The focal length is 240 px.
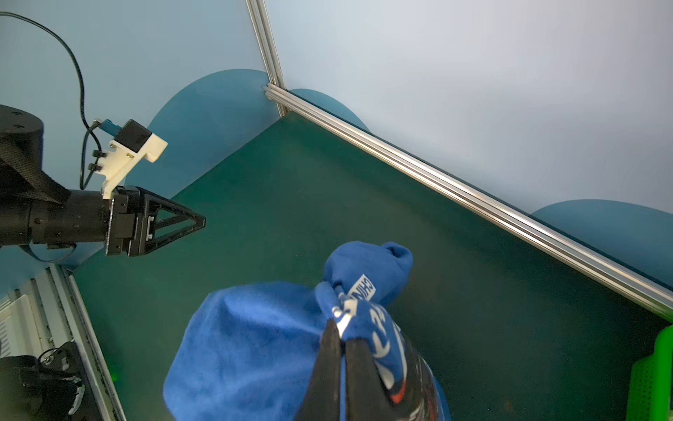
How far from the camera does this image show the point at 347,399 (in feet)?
0.207

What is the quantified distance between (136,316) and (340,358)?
2.050 feet

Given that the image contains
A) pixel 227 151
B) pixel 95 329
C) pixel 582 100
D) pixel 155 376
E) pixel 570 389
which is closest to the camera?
pixel 582 100

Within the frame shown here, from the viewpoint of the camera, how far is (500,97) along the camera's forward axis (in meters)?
0.369

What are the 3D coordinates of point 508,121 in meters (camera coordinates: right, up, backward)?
(0.279, 0.117, -0.384)

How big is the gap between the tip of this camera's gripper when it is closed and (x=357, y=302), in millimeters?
16

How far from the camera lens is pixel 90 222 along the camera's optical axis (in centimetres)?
26.3

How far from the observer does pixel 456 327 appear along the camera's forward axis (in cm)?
43.9

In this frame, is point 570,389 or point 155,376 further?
point 155,376

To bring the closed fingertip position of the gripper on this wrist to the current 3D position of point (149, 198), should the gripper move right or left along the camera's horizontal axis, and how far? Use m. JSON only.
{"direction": "left", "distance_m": 0.232}

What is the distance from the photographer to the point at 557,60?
0.982 ft

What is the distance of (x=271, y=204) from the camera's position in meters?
0.630

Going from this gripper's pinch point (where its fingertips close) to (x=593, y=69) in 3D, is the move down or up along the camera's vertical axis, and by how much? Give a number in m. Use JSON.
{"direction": "up", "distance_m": 0.196}

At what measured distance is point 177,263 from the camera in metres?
0.554

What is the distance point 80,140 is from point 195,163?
9.17 inches

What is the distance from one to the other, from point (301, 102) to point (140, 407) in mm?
731

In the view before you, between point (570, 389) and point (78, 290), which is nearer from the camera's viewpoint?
point (570, 389)

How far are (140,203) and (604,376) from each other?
0.732 m

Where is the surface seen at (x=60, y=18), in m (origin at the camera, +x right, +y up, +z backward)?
(-0.471, 0.286, -0.401)

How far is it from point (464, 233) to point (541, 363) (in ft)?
0.794

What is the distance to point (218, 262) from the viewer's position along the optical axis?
0.548 metres

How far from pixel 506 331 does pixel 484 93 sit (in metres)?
0.395

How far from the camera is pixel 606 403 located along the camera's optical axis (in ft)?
1.201

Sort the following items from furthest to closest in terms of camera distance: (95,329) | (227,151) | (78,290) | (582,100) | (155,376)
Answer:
(227,151) → (78,290) → (95,329) → (155,376) → (582,100)

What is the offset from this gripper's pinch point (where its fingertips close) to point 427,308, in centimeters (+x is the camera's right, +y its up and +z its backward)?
(17.8, -15.0, -36.6)

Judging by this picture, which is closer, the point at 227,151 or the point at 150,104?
the point at 150,104

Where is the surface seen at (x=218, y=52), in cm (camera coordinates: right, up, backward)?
(-30.1, 34.8, -59.8)
